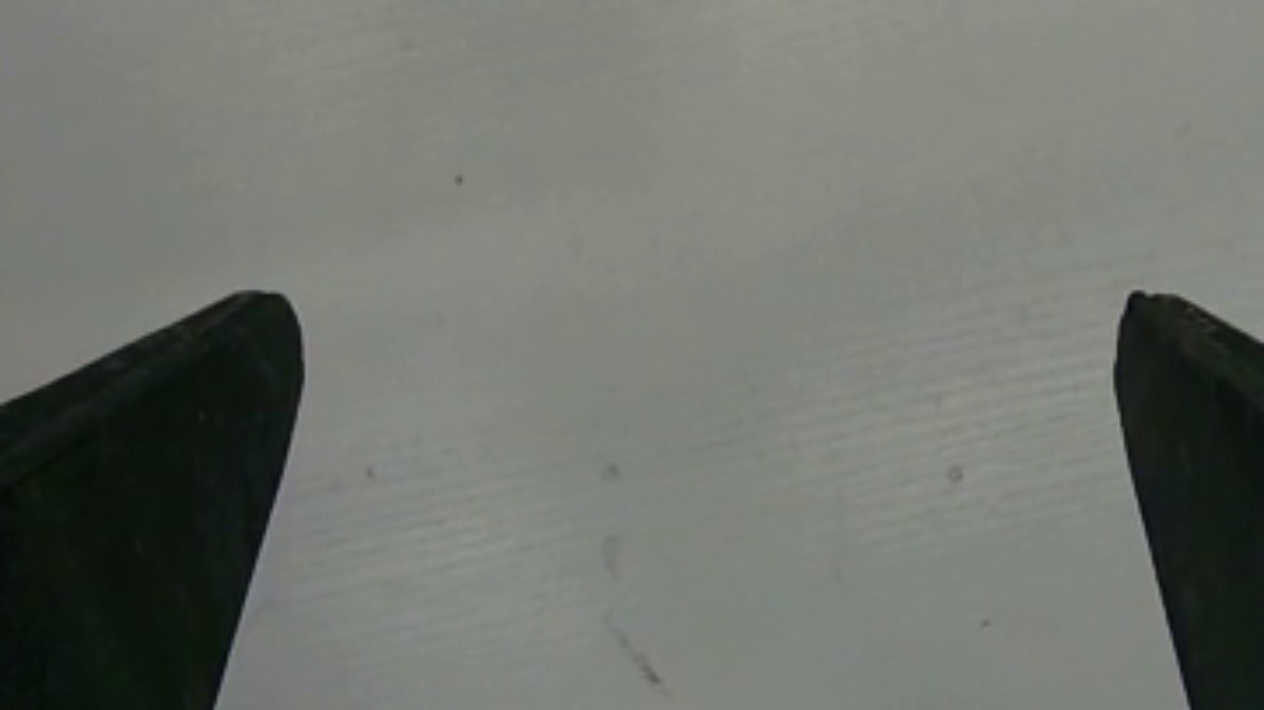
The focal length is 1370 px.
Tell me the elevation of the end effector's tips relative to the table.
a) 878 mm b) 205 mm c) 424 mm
b
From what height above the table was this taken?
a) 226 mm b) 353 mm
b
